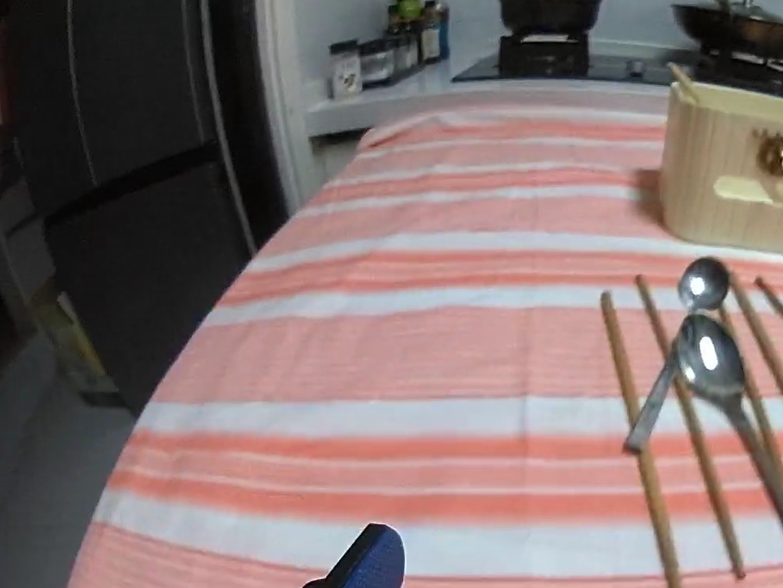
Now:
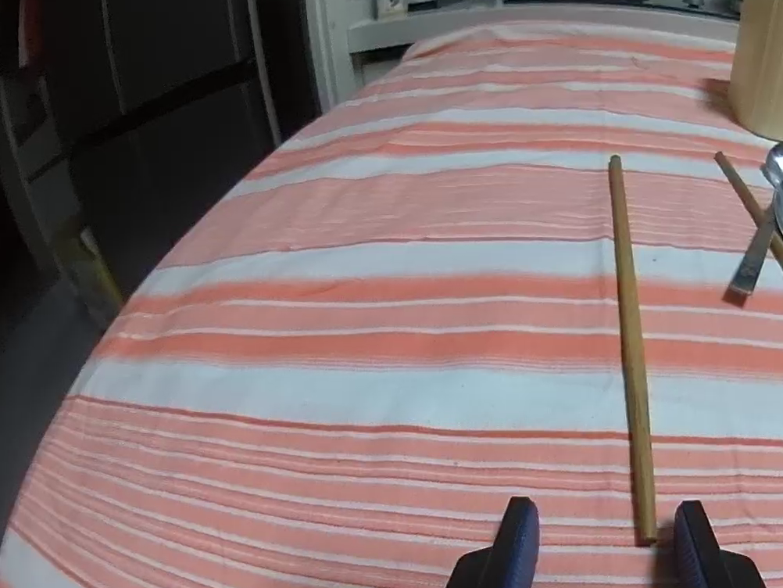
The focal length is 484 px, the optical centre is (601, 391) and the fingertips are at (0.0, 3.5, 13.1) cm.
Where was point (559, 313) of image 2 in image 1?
[491, 474]
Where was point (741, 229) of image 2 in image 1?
[649, 367]
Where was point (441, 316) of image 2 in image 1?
[400, 477]
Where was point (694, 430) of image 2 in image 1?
[589, 571]
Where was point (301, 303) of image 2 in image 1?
[290, 460]
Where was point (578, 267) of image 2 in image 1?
[506, 425]
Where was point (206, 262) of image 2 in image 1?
[200, 402]
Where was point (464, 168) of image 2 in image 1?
[412, 311]
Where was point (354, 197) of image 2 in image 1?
[320, 343]
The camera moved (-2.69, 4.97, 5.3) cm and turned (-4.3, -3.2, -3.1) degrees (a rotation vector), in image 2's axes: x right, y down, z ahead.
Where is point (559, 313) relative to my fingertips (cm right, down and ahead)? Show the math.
Match in image 1: (491, 474)
Lens distortion: small
With the camera's turn undone = (491, 474) rotated by (4.3, 3.2, 3.1) degrees = (517, 431)
Parallax in y = 431 − 313 = 118 px
Pixels from centre = 431 − 391 = 40 px
Depth = (focal length × move down − pixels from centre × move ahead) ÷ parallax = (484 × 4.97 − 40 × 5.3) ÷ 118 = (2405.48 − 212) ÷ 118 = 2193.48 ÷ 118 = 18.6 cm
Right of the camera = (x − centre x) × depth ÷ focal length = (559 − 601) × 18.6 ÷ 484 = -1.6 cm
Down from the camera = (y − centre y) × depth ÷ focal length = (313 − 391) × 18.6 ÷ 484 = -3.0 cm
From the fingertips = (right, down, depth) − fingertips = (-1.6, -3.0, 18.6) − (0.0, 3.5, 13.1) = (-1.6, -6.5, 5.5) cm
Between the fingers? no
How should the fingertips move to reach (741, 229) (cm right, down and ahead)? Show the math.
Match in image 1: (649, 367)
Lens distortion: too large to triangulate
Depth ≈ 23.3 cm
Right of the camera ≈ 7.3 cm
Down from the camera ≈ -8.4 cm
From the fingertips = (right, down, depth) − fingertips = (7.3, -8.4, 23.3) − (0.0, 3.5, 13.1) = (7.3, -11.9, 10.2) cm
Between the fingers? no
